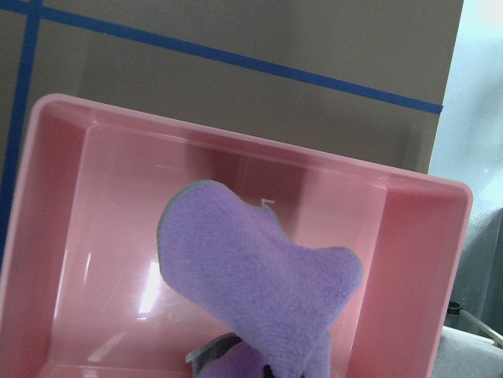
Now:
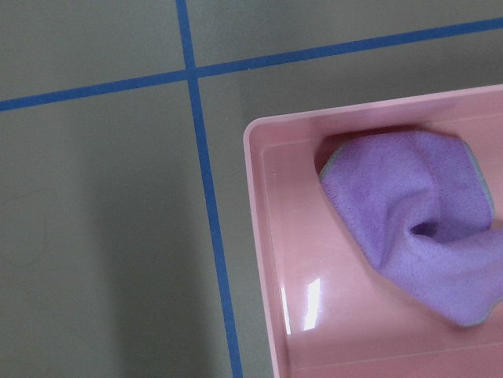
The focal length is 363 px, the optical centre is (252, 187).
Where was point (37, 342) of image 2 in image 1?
out of view
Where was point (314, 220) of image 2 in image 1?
[124, 218]
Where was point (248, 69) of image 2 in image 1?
[105, 34]
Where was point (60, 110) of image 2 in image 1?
out of view
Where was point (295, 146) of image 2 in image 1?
[128, 135]
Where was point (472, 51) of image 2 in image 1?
[329, 109]
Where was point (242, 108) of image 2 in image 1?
[83, 72]
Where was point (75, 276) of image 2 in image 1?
out of view
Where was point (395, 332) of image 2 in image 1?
[169, 349]
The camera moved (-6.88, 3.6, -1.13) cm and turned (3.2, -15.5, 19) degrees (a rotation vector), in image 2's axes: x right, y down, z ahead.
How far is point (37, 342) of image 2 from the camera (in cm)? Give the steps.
In image 1: out of view, so can't triangulate
Estimated depth ≈ 37.0 cm
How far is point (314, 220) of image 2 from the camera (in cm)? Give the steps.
In image 1: (124, 218)
Lens distortion: small
With the camera's turn undone = (124, 218) rotated by (-3.2, 15.5, -19) degrees = (244, 259)
Shift in x = 244 − 314 = -70 px
Pixels from centre = 244 − 252 = -8 px
Depth = (focal length × move right − pixels from centre × move ahead) ÷ shift = (363 × (-6.88) − (-8) × (-1.13)) ÷ (-70) = (-2497.44 − 9.04) ÷ (-70) = -2506.48 ÷ (-70) = 35.8 cm
